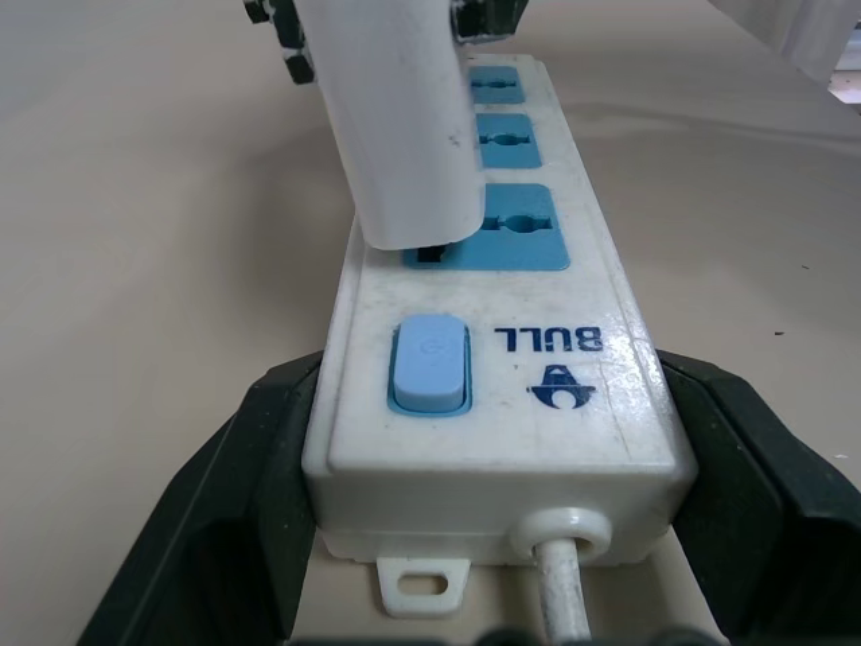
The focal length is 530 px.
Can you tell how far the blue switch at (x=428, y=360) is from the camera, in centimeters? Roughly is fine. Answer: I'd say 8 cm.
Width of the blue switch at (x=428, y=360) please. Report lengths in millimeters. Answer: It's about 12 mm across.
